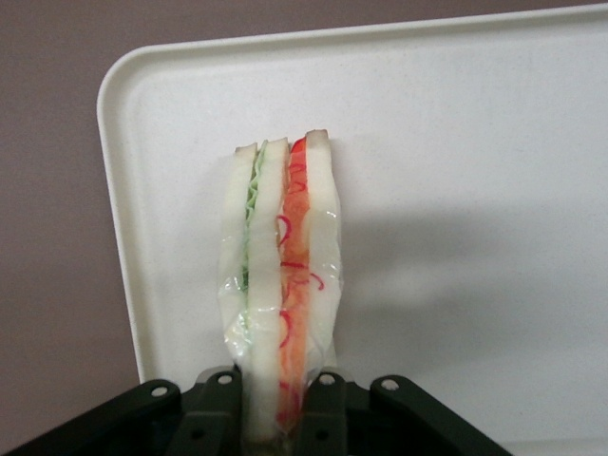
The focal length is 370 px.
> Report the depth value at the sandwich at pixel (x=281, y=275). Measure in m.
0.124
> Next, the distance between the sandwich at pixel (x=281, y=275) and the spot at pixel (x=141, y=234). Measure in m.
0.125
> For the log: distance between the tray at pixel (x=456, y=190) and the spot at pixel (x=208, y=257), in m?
0.146
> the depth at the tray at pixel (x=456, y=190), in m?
0.205
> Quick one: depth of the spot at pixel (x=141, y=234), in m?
0.212
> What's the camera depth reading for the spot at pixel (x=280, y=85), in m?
0.199
